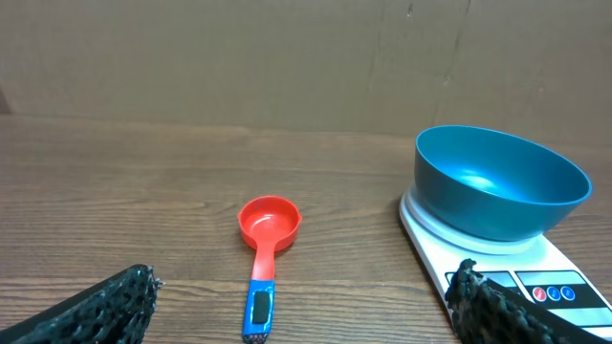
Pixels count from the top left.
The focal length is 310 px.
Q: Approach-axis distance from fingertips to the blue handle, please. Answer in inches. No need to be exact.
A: 5 inches
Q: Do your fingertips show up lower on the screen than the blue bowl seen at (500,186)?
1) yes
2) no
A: 1)
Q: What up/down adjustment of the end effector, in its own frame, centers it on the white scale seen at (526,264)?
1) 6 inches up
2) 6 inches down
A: 2)
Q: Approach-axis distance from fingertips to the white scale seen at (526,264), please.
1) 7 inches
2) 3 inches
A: 1)
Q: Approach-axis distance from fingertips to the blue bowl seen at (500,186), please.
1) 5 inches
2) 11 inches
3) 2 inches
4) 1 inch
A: 2)
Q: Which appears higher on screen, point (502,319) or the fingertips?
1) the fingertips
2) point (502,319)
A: 1)
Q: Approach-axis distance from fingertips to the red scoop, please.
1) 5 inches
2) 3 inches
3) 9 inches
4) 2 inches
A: 3)
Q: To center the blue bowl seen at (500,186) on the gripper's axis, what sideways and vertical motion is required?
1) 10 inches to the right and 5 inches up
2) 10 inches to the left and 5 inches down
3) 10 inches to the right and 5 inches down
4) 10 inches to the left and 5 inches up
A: 3)
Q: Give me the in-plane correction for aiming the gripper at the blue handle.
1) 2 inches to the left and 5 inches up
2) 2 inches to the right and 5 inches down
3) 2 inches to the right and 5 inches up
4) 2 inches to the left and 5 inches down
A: 4)
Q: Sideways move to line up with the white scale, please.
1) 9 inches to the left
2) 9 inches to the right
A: 2)
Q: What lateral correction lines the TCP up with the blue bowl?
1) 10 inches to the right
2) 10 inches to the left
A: 1)
